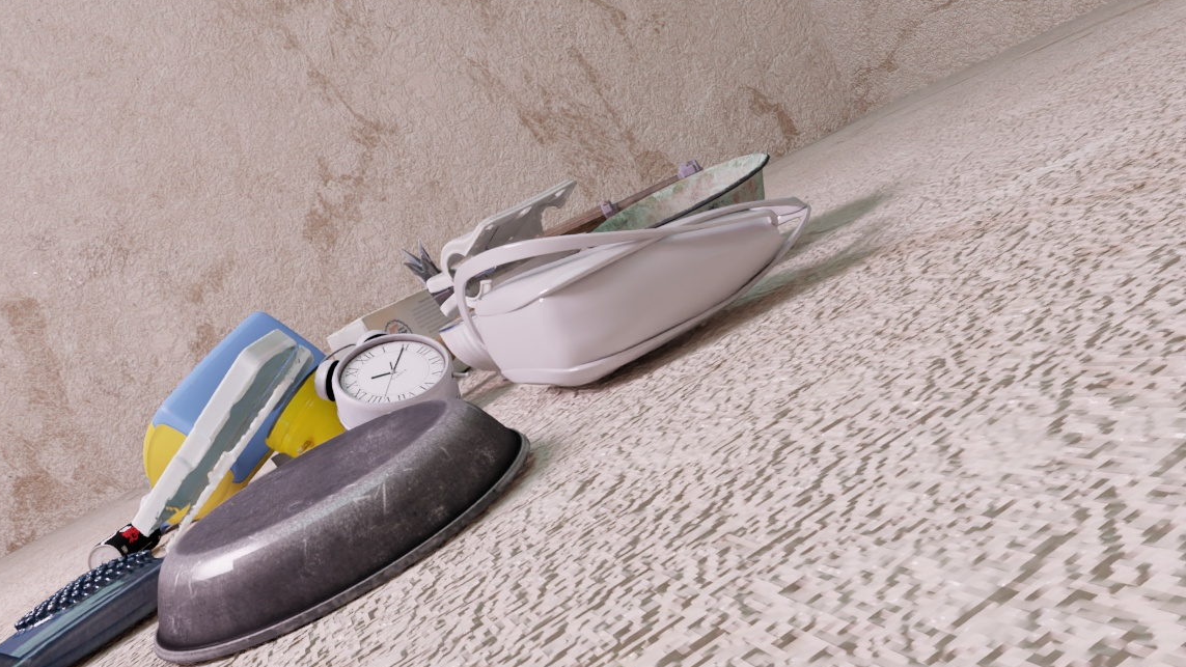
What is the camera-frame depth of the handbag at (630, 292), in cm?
61.2
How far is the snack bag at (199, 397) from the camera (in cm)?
93.4
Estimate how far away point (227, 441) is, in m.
0.733
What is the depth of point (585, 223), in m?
0.996
